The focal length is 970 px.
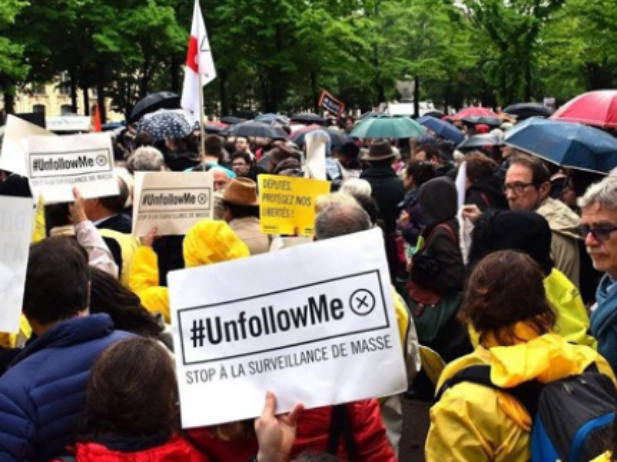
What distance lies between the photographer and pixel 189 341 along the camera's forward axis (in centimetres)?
284

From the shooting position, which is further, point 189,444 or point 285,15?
point 285,15

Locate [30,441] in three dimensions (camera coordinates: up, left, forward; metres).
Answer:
(-0.68, 0.90, 3.14)

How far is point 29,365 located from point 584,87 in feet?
202

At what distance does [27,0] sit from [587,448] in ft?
123

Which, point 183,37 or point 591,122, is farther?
point 183,37

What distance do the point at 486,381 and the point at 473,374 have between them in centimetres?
5

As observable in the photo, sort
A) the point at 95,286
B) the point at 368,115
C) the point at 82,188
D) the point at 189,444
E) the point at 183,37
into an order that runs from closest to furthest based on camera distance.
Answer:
the point at 189,444 < the point at 95,286 < the point at 82,188 < the point at 368,115 < the point at 183,37

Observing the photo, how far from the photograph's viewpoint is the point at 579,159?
7.51 m

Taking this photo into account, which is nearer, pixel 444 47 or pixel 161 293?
pixel 161 293

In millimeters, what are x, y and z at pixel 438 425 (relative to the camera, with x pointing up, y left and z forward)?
(-627, -420, 3132)

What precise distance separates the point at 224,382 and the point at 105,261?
7.71 feet

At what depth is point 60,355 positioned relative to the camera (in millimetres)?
3291

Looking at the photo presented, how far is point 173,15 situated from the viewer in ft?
130

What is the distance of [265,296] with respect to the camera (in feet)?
9.27

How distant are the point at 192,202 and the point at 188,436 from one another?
335 centimetres

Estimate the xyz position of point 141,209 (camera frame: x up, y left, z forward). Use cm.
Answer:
(13, 104, 605)

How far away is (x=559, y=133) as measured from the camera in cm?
771

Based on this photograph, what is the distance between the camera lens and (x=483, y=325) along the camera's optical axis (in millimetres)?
3352

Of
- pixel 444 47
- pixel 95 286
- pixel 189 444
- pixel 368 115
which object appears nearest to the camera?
pixel 189 444

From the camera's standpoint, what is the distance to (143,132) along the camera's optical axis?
12.1 metres

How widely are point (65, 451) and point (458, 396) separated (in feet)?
4.26

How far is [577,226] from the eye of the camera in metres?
5.92
